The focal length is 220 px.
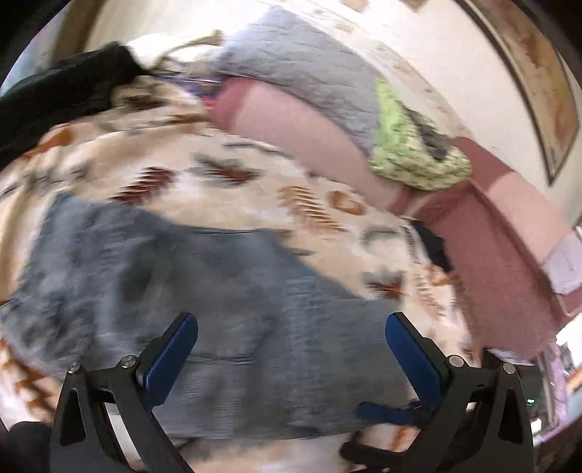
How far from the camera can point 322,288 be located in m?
0.298

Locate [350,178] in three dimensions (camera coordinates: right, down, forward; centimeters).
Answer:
(20.7, -24.6, 72.2)

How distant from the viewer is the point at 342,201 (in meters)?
0.601

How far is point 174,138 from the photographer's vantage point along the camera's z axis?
0.392 m

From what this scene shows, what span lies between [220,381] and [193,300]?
7.9 cm

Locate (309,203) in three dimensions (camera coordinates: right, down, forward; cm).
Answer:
(4.2, -10.3, 48.5)

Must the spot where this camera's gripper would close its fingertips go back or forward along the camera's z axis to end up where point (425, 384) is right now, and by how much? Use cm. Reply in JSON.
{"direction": "back", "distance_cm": 6.9}

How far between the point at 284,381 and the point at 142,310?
5.58 inches

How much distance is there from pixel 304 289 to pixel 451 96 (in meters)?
1.191

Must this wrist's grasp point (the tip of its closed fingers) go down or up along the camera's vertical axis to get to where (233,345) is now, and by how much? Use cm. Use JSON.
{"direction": "down", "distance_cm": 5.2}

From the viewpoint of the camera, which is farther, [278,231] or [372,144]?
[372,144]

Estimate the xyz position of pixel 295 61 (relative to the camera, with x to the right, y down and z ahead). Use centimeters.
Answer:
(1.6, -56.8, 49.5)

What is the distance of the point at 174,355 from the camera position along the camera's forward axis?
0.250 feet

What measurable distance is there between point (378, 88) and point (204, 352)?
0.867m

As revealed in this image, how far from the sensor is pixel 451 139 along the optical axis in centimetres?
83.4

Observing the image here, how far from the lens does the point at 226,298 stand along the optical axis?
8.66 inches

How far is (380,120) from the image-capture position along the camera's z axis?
595 millimetres

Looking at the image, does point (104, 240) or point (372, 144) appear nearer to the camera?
point (104, 240)

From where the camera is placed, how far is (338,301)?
0.966 feet

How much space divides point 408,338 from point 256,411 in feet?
0.473

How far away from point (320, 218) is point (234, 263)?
26.2 centimetres

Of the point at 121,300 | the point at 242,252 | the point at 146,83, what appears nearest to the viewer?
the point at 121,300

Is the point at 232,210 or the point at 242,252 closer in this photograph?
the point at 242,252

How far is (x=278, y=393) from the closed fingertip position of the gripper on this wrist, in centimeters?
10.4

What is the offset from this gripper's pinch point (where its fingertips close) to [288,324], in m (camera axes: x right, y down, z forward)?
(-0.001, 0.046, 0.106)

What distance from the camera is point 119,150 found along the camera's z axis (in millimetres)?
252

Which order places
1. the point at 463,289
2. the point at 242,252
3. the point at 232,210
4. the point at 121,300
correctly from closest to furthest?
the point at 121,300 < the point at 242,252 < the point at 232,210 < the point at 463,289
